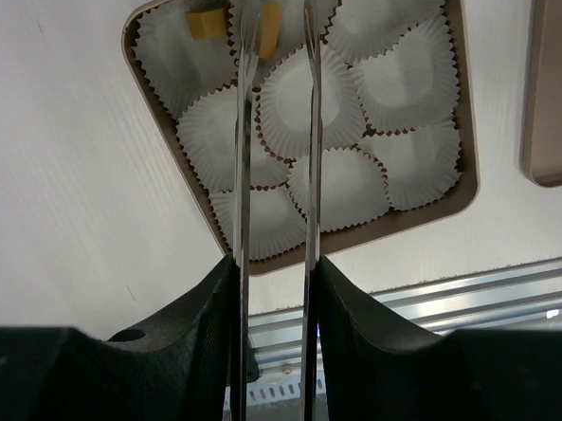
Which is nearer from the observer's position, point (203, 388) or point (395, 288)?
point (203, 388)

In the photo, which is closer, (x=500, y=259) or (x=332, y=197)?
(x=332, y=197)

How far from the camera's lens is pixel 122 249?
1.064 ft

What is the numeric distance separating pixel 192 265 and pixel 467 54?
10.35 inches

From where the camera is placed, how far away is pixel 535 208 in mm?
323

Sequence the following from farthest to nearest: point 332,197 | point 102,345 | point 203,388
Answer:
1. point 332,197
2. point 203,388
3. point 102,345

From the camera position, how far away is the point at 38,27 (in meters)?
0.24

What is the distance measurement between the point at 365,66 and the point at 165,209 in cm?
18.9

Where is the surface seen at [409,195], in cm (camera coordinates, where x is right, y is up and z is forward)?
(9.8, 1.1, 28.3)

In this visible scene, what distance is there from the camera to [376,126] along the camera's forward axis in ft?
0.84

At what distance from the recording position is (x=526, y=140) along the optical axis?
0.957ft

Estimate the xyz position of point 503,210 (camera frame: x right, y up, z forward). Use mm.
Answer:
(196, 0, 323)

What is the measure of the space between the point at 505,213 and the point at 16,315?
46.5cm

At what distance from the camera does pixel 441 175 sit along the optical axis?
10.98 inches

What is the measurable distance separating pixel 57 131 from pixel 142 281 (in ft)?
0.48

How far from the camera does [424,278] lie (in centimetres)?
35.3

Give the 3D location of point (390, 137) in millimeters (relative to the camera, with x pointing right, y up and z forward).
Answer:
(80, 53, 271)

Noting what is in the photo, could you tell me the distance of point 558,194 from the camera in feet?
1.04

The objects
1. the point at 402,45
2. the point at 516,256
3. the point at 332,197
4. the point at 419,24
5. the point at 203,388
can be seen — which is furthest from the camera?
the point at 516,256

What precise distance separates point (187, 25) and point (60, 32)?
0.281 ft

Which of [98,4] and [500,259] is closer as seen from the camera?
[98,4]

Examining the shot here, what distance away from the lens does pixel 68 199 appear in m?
0.30

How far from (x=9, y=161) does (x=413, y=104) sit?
30.7 cm
